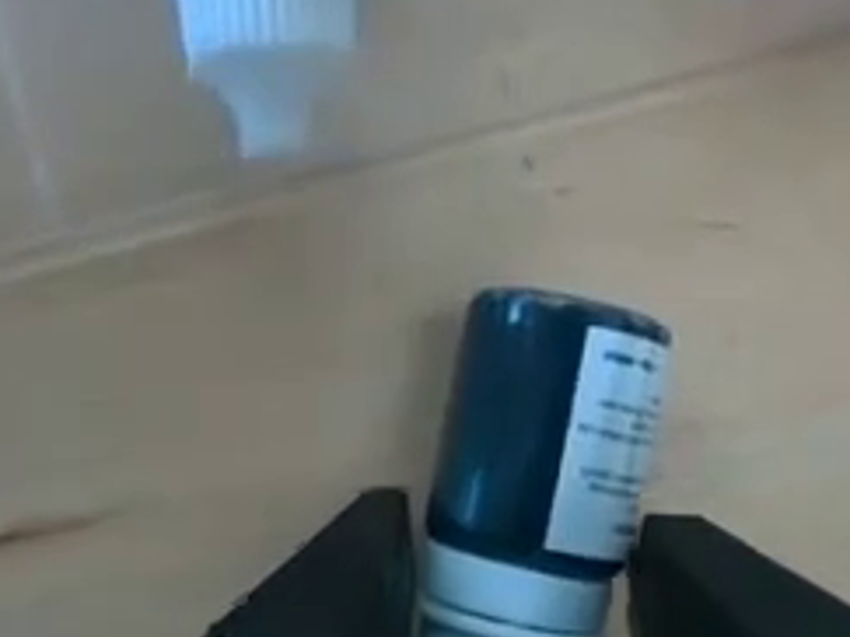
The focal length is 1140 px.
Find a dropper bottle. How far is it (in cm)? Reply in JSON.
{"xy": [561, 362], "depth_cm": 9.4}
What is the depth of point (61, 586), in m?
0.10
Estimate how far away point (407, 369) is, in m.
0.11
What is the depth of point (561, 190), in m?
0.11
